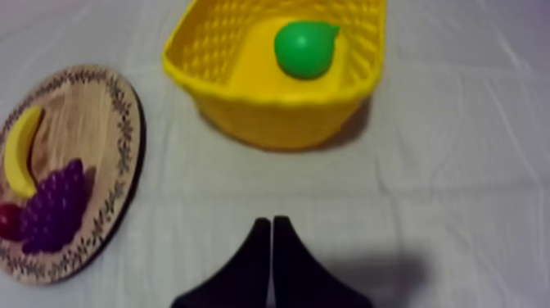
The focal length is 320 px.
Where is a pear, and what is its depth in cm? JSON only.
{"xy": [304, 38], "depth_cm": 32.0}
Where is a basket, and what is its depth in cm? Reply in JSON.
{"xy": [276, 110], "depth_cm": 22.9}
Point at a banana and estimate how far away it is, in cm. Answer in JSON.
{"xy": [24, 129], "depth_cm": 32.7}
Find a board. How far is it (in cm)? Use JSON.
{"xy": [90, 129], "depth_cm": 34.2}
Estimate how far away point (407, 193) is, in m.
0.294
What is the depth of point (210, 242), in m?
0.283
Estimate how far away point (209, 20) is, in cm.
31.0
